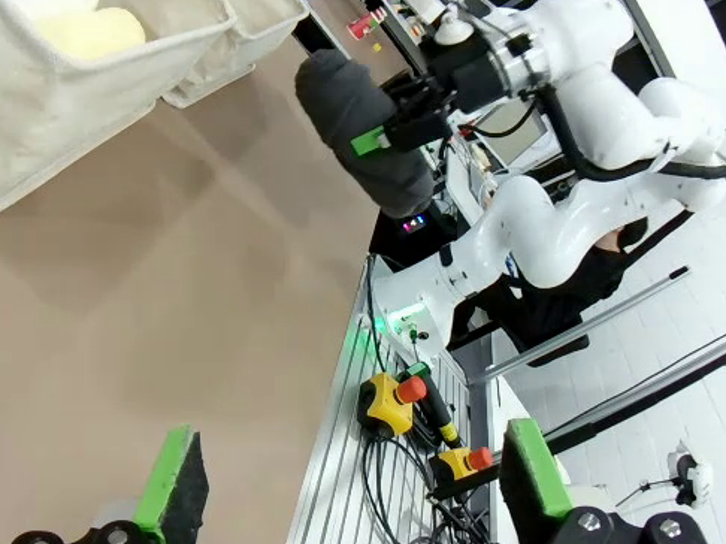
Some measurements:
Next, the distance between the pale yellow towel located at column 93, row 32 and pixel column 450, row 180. ~192.7 cm
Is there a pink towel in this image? No
